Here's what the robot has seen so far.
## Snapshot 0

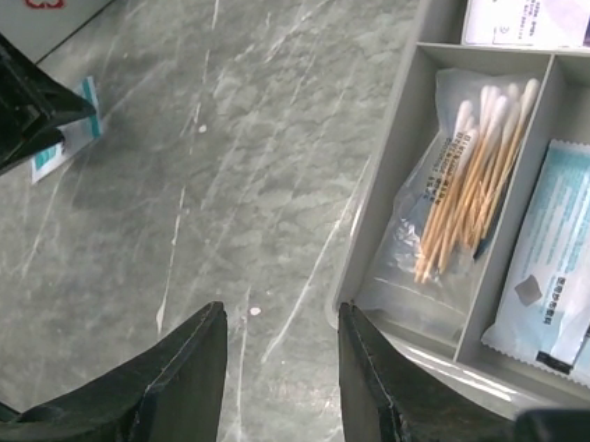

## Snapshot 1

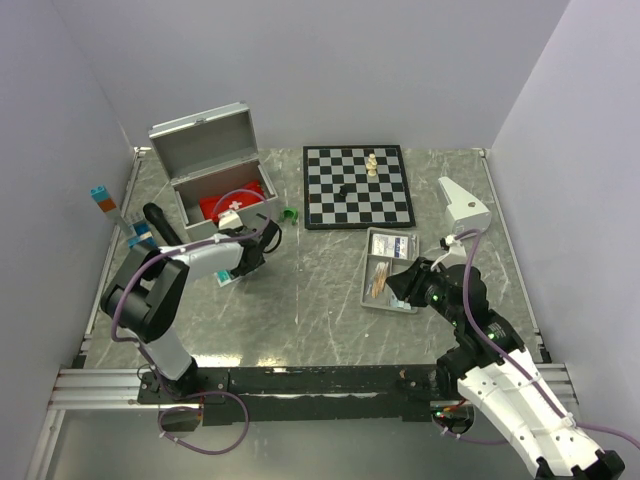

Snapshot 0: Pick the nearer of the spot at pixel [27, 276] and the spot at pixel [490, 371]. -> spot at pixel [490, 371]
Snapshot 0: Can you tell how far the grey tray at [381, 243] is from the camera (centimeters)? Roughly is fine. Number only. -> 28
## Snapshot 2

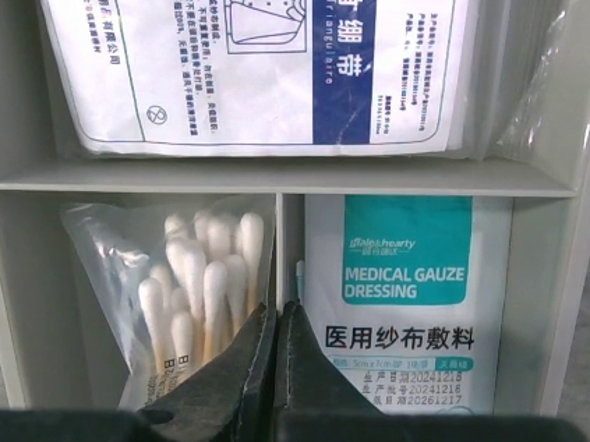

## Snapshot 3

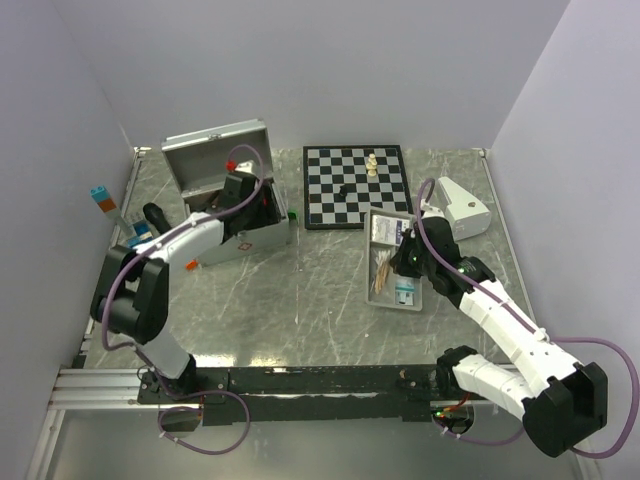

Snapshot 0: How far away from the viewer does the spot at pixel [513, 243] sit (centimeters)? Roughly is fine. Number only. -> 26
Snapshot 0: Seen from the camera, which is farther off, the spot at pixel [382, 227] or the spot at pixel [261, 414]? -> spot at pixel [261, 414]
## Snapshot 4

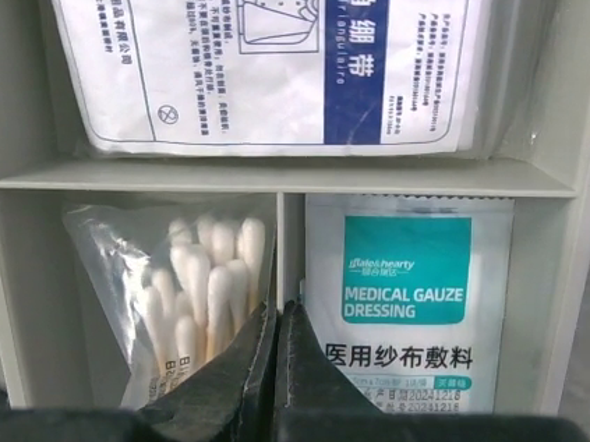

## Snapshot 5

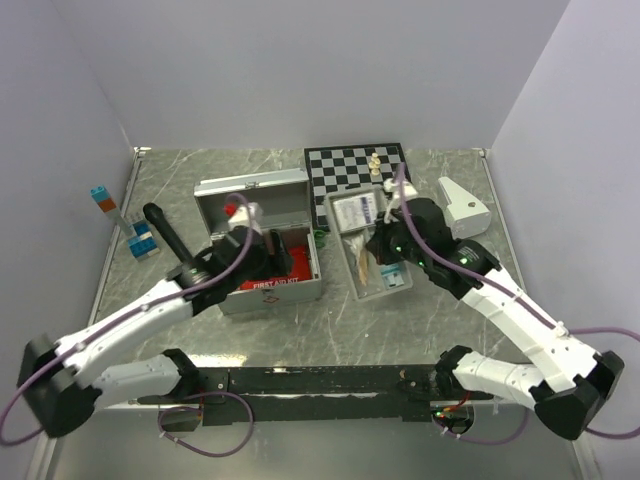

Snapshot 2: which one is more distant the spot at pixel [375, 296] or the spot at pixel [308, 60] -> spot at pixel [375, 296]
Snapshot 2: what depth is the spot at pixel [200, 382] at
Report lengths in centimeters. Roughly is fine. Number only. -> 9
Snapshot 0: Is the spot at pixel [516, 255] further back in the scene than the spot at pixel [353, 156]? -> no
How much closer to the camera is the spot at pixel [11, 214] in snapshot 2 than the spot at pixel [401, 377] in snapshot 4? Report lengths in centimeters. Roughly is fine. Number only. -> 3
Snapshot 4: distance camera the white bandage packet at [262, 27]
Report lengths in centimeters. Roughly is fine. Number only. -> 12
